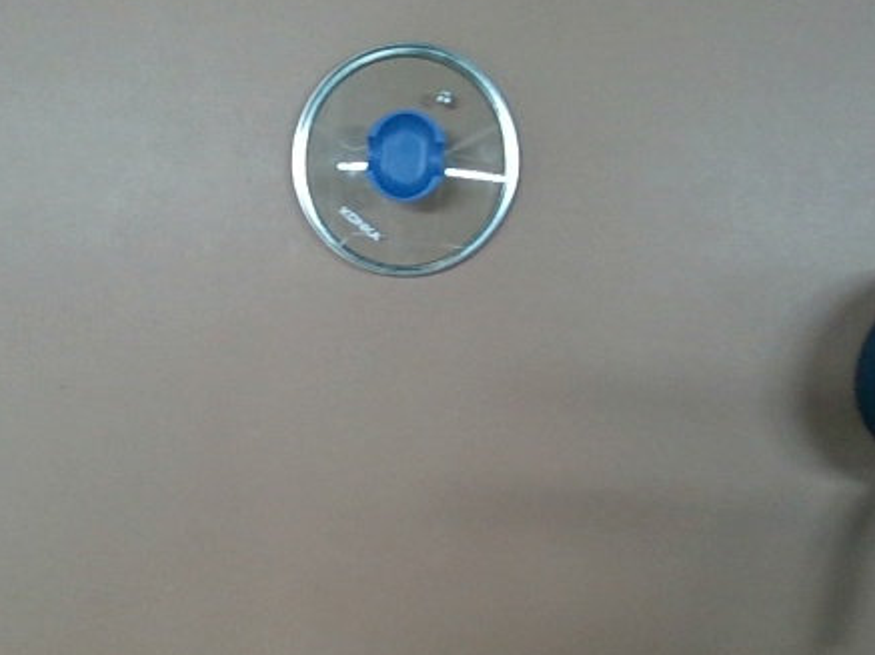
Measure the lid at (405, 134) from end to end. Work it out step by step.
Actual size ≈ 17.1 cm
Endpoints: (405, 45), (405, 275)
Size in pixels = 275 - 45 = 230 px
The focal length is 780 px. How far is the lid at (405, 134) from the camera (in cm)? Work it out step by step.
Depth = focal length × actual size / size in pixels = 780 × 17.1 / 230 = 58.0 cm
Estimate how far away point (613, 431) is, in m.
0.641
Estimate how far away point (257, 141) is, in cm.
59.9
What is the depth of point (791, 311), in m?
0.616
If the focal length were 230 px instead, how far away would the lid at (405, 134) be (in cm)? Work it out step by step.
Depth = focal length × actual size / size in pixels = 230 × 17.1 / 230 = 17.1 cm
